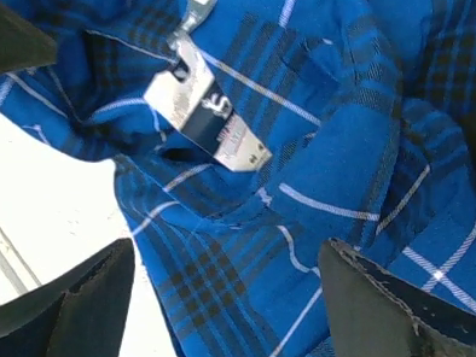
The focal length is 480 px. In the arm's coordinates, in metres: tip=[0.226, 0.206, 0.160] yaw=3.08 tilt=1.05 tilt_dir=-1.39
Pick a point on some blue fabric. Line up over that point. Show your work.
Blue fabric: at (413, 24)
Going straight down, the gripper lands at: (302, 247)
Error right in the picture: about 0.058 m
Error up in the picture: about 0.113 m
Picture right, in the arm's axes = (cos(yaw), sin(yaw)) = (cos(3.08), sin(3.08)) = (-0.998, 0.062)
Picture up, in the arm's axes = (-sin(yaw), cos(yaw)) = (-0.062, -0.998)
Move = error right * picture right + error up * picture up = 0.058 * (-0.998, 0.062) + 0.113 * (-0.062, -0.998) = (-0.065, -0.109) m
Goal = tip + move = (0.226, 0.206) + (-0.065, -0.109) = (0.161, 0.097) m
Distance to move = sqrt((-0.065)^2 + (-0.109)^2) = 0.127 m
Lined up to begin with (within 0.02 m)? 0.127 >= 0.02, so no
